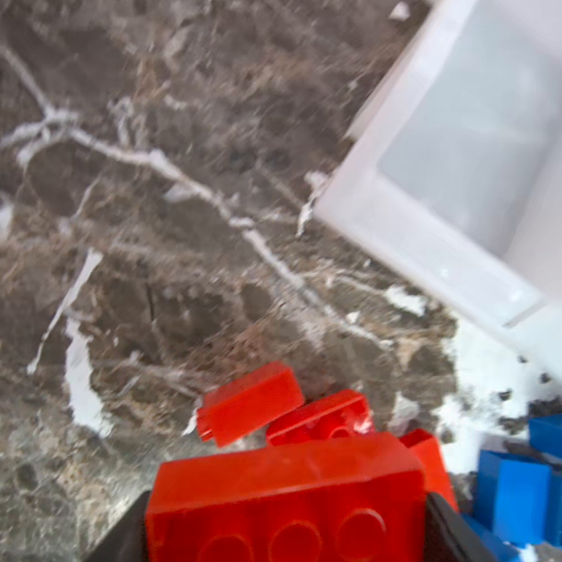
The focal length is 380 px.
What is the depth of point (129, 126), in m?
0.175
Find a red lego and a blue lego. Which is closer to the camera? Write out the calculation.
Red lego: pixel (284, 533), depth ≈ 7.7 cm
Blue lego: pixel (511, 477), depth ≈ 19.3 cm
Compare the depths: 7.7 < 19.3
Closer to the camera: red lego
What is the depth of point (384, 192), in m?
0.153
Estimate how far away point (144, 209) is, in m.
0.174
